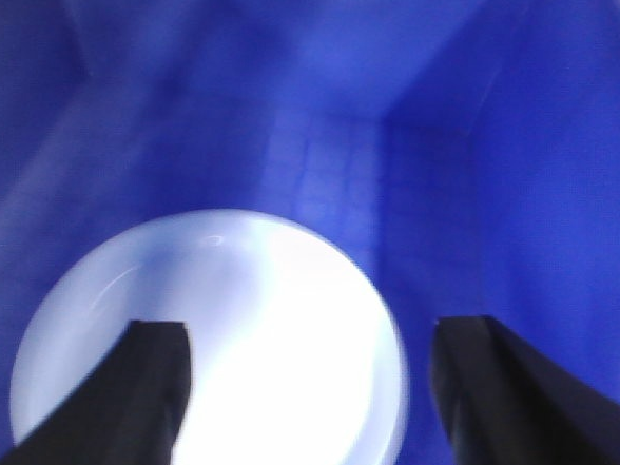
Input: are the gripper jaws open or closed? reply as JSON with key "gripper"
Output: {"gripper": "open"}
Input: farther from camera: the blue plastic bin @ (466,176) or the plate @ (246,344)?
Output: blue plastic bin
Input: please estimate depth for point (204,49)
In cm, please. No need to be exact.
Output: 37
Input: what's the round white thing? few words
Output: a white plate or shallow dish
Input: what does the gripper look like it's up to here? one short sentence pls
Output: It seems to be picking up or placing a dish in a container.
Input: depth of point (561,172)
In cm, please. No need to be exact.
Output: 26
